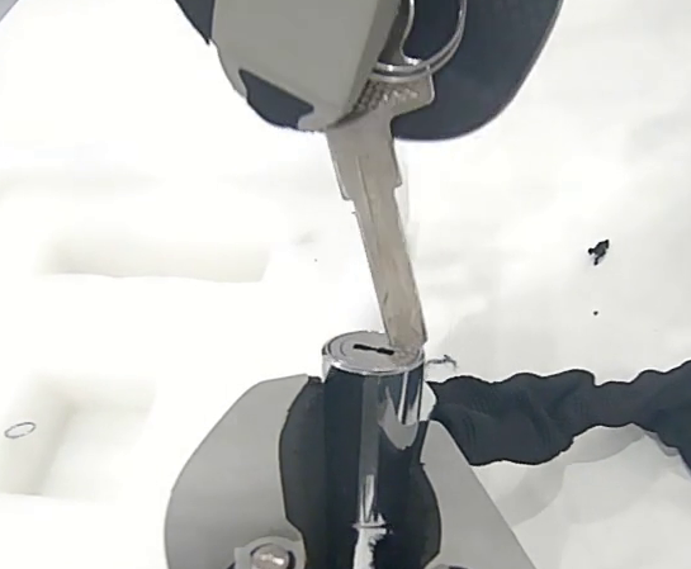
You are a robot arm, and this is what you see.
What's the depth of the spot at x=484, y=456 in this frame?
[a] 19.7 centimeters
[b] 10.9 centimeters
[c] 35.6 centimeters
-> a
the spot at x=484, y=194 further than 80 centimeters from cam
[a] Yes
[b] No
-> b
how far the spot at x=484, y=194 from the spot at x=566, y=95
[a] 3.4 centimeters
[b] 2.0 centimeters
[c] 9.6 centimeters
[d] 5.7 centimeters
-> c
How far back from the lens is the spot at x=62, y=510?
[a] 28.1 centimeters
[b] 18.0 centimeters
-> b
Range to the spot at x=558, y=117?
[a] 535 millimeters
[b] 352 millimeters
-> b
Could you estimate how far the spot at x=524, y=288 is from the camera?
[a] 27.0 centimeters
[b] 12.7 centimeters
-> a
